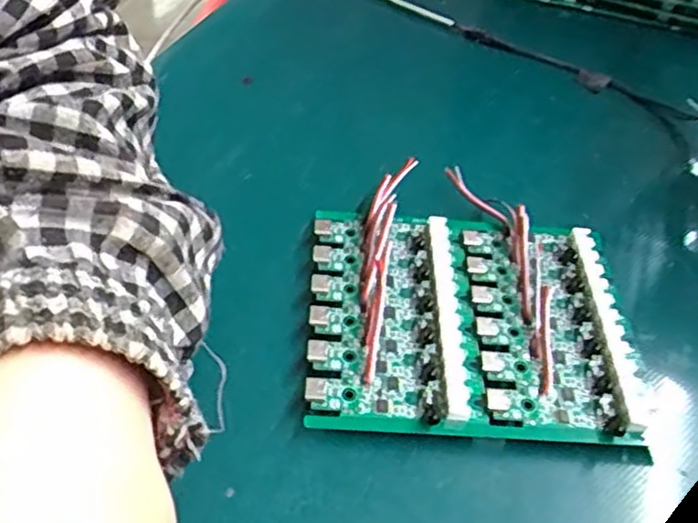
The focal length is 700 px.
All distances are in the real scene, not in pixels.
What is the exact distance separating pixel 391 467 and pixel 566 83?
0.271 meters

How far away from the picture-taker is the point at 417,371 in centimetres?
24.8

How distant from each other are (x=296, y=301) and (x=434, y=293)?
55 millimetres

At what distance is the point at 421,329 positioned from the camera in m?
0.261

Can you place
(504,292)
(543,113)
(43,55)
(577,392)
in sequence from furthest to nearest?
(543,113) → (504,292) → (577,392) → (43,55)

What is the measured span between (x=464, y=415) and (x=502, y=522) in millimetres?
36

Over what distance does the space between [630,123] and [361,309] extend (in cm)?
22.5

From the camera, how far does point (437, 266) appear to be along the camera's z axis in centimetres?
28.0

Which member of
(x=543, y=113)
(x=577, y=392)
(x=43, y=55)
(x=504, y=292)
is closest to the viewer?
(x=43, y=55)

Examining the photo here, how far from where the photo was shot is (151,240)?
190mm

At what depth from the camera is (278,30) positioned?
53.6cm

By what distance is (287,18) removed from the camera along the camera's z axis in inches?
20.80

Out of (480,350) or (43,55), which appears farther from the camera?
(480,350)

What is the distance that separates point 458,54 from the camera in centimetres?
43.1

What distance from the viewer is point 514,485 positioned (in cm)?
23.4

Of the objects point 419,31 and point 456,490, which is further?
point 419,31

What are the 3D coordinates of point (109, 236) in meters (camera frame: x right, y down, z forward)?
(-0.063, -0.007, 0.184)

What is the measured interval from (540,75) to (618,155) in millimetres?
66

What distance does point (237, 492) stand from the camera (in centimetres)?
22.2

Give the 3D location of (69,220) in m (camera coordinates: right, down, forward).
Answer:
(-0.073, -0.011, 0.182)

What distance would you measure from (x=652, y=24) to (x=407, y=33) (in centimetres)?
15.9

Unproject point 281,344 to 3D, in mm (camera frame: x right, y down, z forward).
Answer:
(-25, 31, 264)

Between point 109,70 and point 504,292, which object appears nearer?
point 109,70
